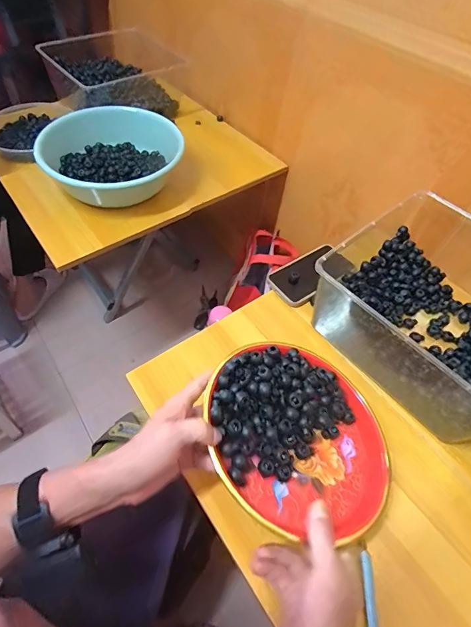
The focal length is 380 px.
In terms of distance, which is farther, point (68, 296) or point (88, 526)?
point (68, 296)

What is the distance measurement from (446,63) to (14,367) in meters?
1.09

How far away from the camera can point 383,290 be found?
0.66 m

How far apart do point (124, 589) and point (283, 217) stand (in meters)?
0.83

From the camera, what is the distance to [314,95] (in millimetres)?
749

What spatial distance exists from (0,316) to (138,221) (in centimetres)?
52.3

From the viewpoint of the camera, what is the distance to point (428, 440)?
1.896ft

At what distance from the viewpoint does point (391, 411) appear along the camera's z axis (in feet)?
1.97

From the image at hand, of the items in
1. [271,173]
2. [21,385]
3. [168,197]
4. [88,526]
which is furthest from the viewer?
[21,385]

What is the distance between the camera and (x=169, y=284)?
1.21m

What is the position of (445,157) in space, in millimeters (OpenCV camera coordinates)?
(334, -252, 609)

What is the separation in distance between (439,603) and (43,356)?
922mm

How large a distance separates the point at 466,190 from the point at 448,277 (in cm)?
15.2

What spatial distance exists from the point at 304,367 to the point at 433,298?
31.8cm

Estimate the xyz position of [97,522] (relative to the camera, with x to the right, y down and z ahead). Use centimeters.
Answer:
(-17.5, 25.9, 49.5)

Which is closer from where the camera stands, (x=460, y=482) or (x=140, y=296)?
(x=460, y=482)

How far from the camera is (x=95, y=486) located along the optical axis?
1.206 feet

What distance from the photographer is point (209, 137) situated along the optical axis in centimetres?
91.2

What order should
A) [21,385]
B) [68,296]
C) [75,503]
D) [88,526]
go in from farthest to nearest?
[68,296] > [21,385] > [88,526] > [75,503]

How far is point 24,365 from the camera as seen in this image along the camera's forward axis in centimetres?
96.6

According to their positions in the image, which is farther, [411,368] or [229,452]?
[411,368]

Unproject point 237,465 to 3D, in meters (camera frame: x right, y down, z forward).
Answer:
(0.000, 0.154, 0.414)

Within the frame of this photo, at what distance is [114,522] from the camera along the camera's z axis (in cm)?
50.4
